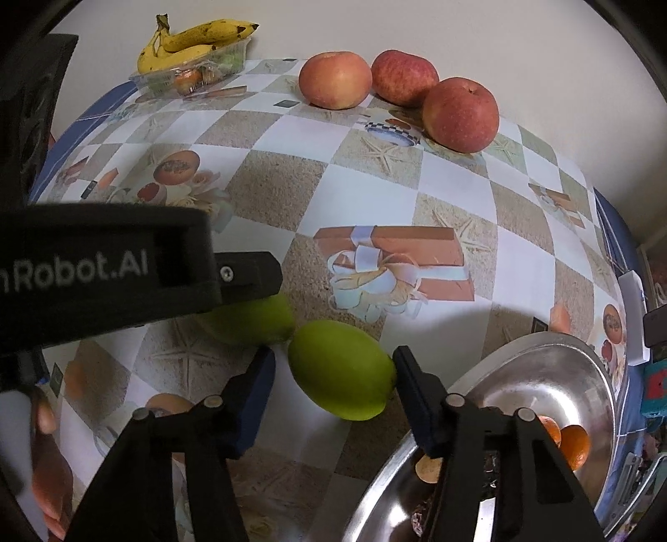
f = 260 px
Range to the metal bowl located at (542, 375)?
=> 11.9 cm
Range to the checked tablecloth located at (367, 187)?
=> 16.9 cm
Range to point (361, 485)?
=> 10.7 cm
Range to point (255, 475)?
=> 10.6 cm
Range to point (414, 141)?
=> 20.1 cm
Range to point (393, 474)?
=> 8.3 cm
